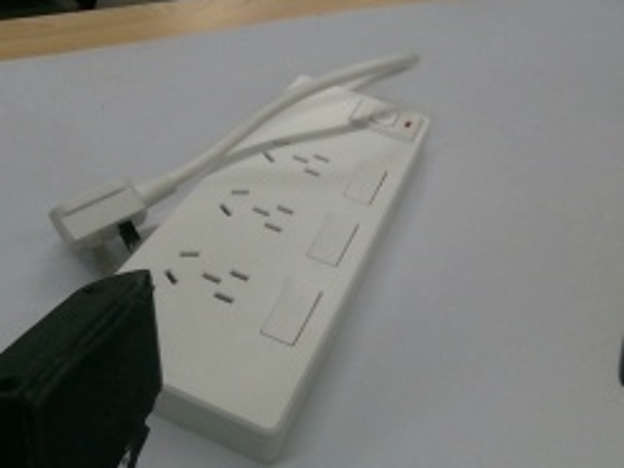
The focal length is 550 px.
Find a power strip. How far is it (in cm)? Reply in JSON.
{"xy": [253, 255], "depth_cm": 23.1}
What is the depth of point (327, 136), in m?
0.295
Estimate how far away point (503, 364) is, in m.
0.240
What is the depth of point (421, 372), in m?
0.232
